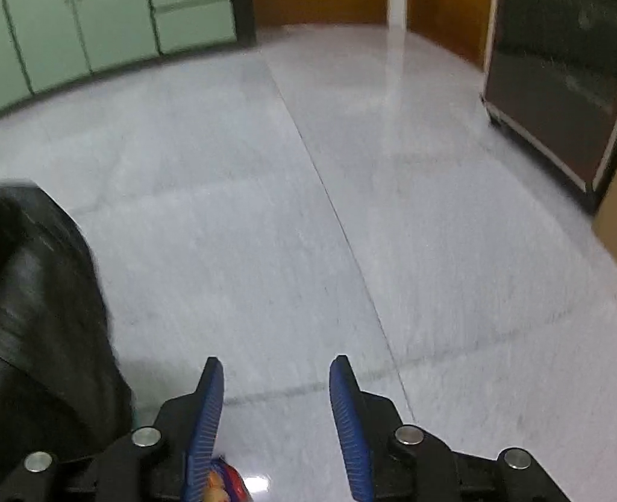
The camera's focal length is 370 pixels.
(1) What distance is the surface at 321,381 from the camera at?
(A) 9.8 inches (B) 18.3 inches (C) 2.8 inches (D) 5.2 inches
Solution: (B)
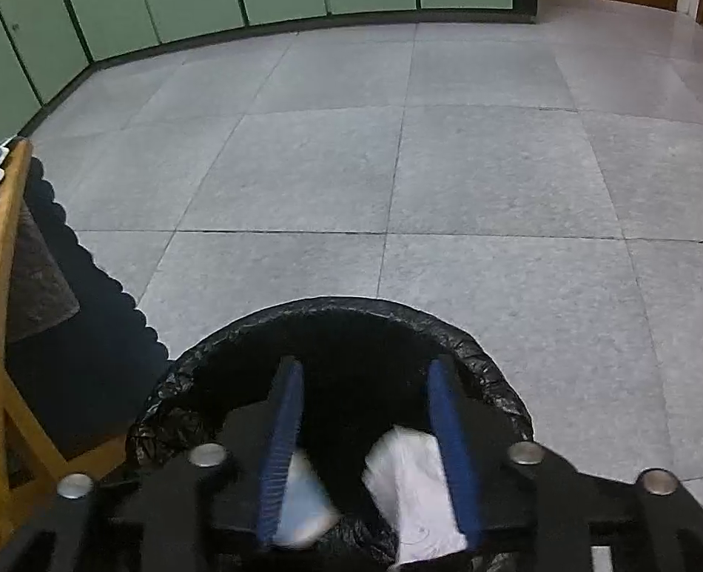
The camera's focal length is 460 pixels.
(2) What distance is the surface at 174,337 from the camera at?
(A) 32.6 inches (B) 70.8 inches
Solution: (A)
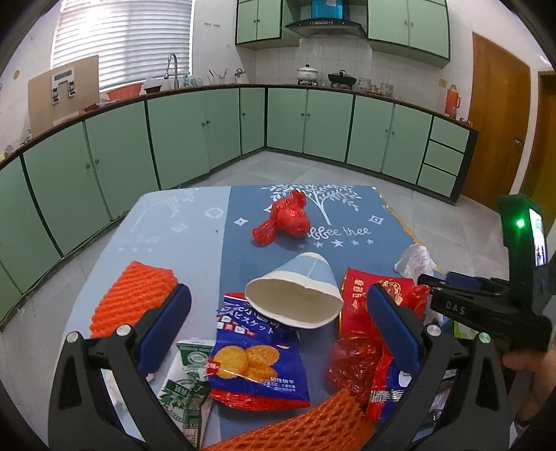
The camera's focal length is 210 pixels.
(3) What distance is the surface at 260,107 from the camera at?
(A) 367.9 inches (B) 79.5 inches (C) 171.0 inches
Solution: (B)
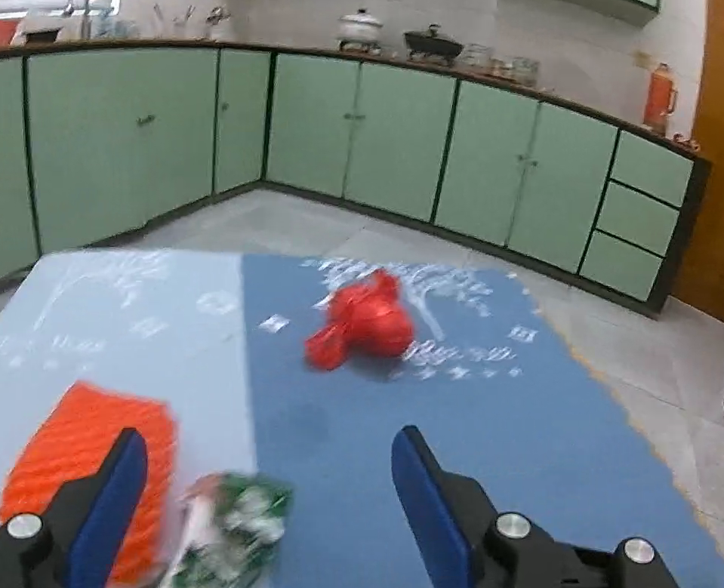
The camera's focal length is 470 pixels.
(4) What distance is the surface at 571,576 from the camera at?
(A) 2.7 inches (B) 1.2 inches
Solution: (A)
